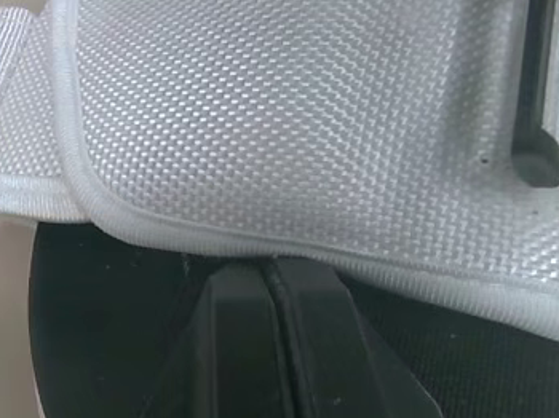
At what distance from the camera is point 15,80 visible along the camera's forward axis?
131mm

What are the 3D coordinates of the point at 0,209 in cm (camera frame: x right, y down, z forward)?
(-5.2, 0.0, 11.3)

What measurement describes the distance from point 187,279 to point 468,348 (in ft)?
0.157

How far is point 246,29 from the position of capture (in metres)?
0.105

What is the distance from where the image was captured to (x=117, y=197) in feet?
0.320

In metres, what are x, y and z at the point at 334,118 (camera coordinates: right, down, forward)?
(0.008, -0.013, 0.095)

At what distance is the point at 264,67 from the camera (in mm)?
100

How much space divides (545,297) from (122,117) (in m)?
0.068

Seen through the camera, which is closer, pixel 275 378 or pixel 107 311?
pixel 275 378

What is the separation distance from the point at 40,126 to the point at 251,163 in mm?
48

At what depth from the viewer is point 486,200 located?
3.54 inches

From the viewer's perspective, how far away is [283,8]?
106 mm

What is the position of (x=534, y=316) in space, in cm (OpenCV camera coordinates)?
(3.3, 1.4, 8.6)

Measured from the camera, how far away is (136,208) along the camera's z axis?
0.097m

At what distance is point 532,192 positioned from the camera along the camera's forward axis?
90 millimetres

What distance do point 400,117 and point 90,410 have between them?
6.5cm

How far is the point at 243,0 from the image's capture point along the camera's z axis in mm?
110

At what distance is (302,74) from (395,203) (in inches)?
1.00

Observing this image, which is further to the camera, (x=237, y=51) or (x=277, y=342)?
(x=237, y=51)

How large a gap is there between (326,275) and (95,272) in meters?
0.052

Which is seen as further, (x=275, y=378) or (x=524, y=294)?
(x=524, y=294)
